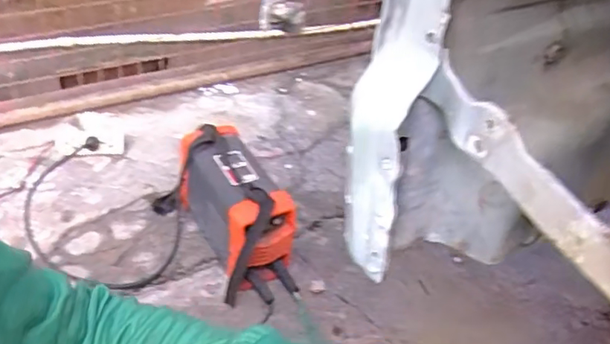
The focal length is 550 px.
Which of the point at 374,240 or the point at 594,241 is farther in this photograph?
the point at 374,240

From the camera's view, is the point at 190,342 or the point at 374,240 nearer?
the point at 190,342

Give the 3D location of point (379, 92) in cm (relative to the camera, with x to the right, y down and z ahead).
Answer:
(5.5, -5.9, 44.1)

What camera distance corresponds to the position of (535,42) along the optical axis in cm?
48.4

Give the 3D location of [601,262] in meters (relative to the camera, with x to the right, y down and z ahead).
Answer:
(0.153, 0.048, 0.305)

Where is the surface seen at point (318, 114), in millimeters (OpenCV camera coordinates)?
(28, -141, 1424)

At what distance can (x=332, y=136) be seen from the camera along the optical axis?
1.341m

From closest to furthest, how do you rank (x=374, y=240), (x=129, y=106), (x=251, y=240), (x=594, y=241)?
(x=594, y=241)
(x=374, y=240)
(x=251, y=240)
(x=129, y=106)

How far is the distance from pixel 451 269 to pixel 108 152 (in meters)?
0.757

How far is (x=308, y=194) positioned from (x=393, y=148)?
0.749m

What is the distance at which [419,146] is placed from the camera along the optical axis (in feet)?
1.583

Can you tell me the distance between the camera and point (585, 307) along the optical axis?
3.370 ft

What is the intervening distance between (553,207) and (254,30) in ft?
4.657

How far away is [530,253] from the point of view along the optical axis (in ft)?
3.545

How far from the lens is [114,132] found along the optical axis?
52.18 inches

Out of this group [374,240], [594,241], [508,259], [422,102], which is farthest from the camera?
[508,259]

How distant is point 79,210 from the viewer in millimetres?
1041

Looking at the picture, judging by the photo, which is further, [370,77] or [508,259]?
[508,259]

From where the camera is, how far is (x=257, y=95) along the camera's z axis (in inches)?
58.58

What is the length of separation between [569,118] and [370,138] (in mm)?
191

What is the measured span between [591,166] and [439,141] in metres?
0.151

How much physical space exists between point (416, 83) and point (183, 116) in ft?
3.335

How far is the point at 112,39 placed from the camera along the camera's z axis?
161.8 cm
